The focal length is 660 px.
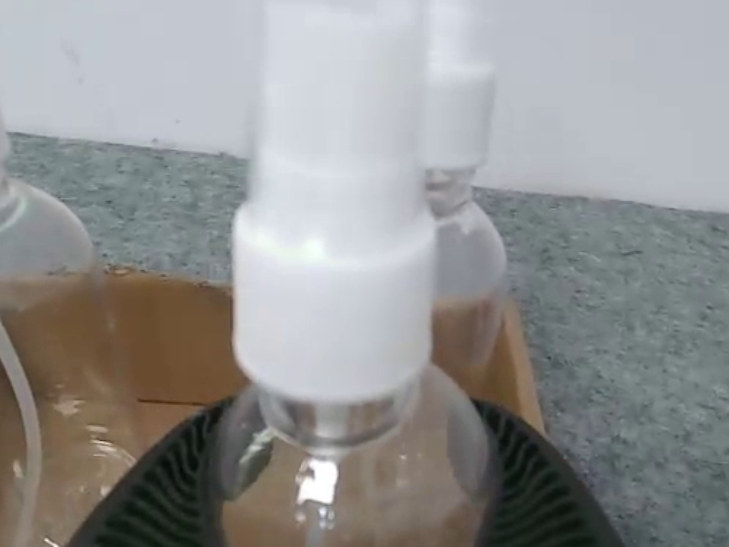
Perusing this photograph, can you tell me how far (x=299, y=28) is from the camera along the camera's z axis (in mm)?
61

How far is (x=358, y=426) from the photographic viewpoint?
0.083m

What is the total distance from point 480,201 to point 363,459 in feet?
0.771

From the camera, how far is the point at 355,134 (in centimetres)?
6.4

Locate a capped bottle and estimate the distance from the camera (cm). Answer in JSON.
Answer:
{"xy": [335, 288], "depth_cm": 6.9}

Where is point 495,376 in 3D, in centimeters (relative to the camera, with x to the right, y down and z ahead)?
(3.3, 2.6, 16.8)

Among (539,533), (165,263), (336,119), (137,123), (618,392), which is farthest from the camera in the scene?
(137,123)

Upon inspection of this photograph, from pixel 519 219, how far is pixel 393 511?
0.228 metres

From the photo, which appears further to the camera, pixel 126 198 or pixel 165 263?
pixel 126 198

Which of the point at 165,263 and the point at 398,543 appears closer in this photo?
the point at 398,543

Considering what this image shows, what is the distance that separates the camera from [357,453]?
0.279 feet

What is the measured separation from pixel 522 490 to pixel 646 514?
0.120m

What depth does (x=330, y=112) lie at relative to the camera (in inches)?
2.50

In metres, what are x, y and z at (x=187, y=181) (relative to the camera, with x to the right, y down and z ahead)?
(-0.080, -0.042, 0.304)

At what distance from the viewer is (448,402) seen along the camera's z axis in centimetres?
9.3

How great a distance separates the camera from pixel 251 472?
8.9 centimetres

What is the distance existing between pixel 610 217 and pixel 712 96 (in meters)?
0.065

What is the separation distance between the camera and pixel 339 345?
0.235 ft
